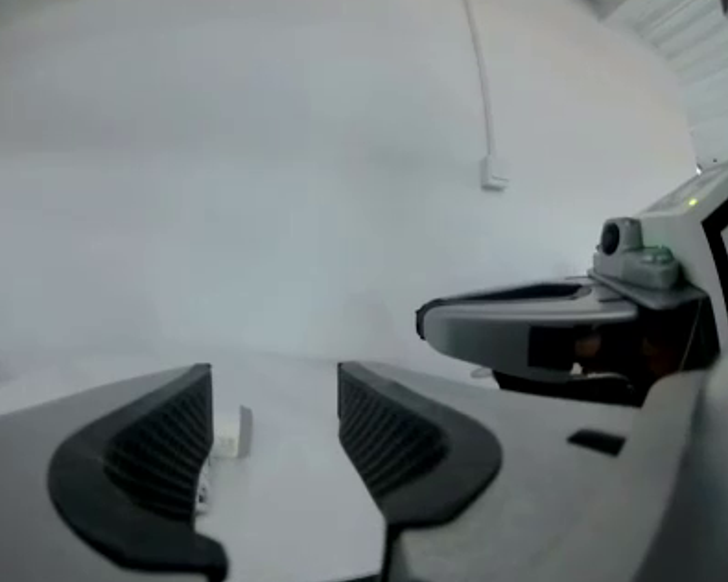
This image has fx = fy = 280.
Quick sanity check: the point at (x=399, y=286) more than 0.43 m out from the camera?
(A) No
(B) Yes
B
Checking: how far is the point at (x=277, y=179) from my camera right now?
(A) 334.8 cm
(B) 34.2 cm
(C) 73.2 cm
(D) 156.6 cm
C
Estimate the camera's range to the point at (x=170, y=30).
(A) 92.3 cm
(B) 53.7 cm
B
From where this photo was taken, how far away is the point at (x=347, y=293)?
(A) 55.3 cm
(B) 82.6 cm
B
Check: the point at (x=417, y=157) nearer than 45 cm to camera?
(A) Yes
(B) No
B
